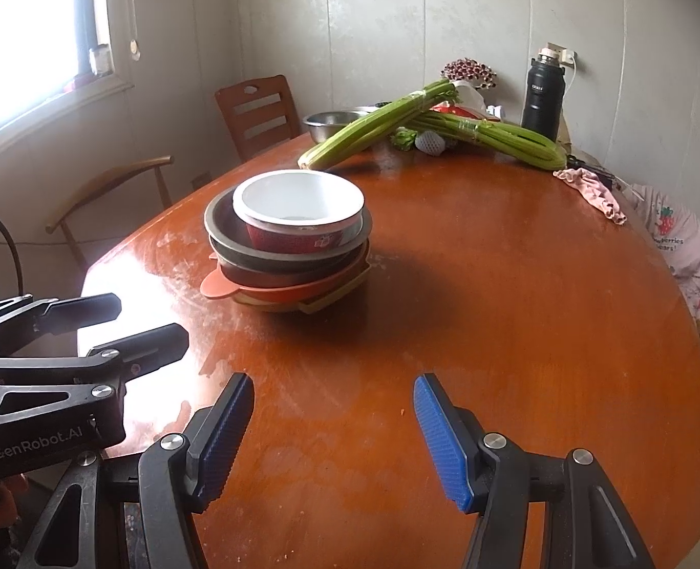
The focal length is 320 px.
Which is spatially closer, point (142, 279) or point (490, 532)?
point (490, 532)

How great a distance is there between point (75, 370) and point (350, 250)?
201 millimetres

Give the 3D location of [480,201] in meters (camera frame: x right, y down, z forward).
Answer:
(0.202, -0.129, 0.447)

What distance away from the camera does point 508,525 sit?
4.5 centimetres

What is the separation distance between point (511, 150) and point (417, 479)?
65.4 centimetres

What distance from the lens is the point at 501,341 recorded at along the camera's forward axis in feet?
0.810

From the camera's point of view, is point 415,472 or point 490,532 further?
point 415,472

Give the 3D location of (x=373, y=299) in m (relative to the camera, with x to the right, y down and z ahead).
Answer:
(0.021, 0.014, 0.286)

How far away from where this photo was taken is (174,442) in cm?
7.0

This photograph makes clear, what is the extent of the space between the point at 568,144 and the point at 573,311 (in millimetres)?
803

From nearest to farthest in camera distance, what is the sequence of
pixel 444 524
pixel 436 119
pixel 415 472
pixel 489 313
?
pixel 444 524, pixel 415 472, pixel 489 313, pixel 436 119

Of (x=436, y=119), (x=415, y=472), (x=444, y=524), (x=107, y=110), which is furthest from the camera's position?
(x=107, y=110)

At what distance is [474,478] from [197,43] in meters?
1.539

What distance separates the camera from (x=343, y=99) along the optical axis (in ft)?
3.940

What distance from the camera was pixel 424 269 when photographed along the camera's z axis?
0.321 meters

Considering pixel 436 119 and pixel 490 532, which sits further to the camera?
pixel 436 119

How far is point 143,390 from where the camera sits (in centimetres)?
20.8

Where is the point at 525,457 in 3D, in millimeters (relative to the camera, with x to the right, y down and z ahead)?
(48, 45, 65)

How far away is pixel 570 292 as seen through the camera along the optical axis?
292 mm

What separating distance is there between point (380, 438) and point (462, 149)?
2.148 feet

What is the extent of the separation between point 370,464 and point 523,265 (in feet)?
0.906

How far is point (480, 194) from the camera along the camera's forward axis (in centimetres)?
46.6

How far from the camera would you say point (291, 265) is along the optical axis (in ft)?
0.731
